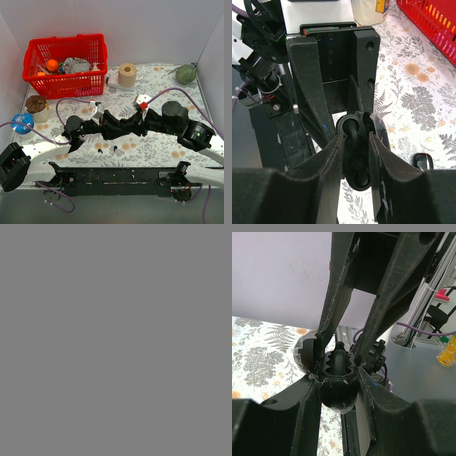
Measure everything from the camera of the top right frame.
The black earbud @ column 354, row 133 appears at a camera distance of sixteen centimetres.
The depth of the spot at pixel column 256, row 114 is fifty-two centimetres.
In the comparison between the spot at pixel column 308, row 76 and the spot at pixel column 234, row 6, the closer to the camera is the spot at pixel column 308, row 76.
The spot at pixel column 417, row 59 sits fifty-three centimetres from the camera.
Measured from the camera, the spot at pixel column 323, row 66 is seventeen centimetres away.
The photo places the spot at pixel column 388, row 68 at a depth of fifty-three centimetres.
